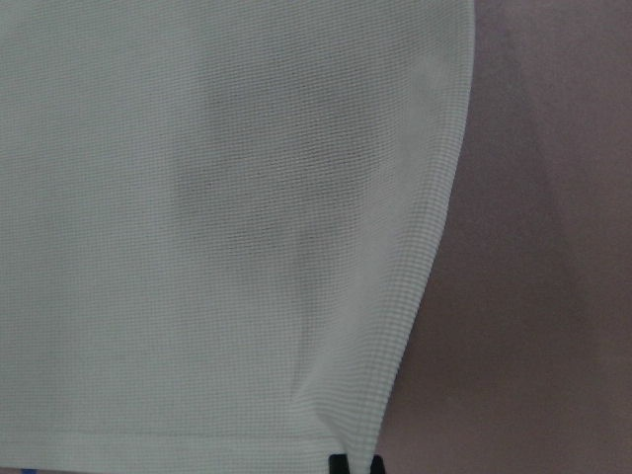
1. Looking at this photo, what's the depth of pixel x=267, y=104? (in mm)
231 mm
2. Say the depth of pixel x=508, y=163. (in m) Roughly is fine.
0.21 m
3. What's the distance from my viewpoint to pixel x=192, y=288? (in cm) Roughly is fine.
23 cm
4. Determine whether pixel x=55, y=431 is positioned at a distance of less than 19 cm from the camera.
no
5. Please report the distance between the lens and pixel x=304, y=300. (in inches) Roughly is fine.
9 in
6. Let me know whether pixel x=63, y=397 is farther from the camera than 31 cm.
no
